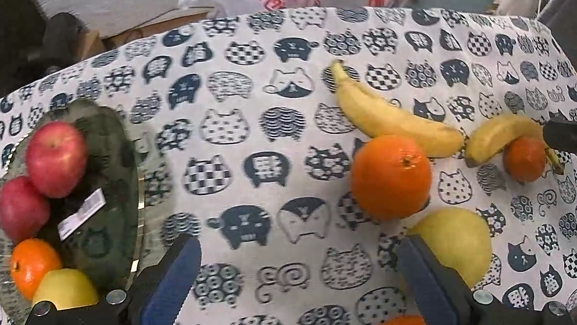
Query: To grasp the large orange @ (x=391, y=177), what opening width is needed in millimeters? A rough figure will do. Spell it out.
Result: sixty-four millimetres
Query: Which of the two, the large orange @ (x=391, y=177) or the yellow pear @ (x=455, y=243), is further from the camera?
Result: the large orange
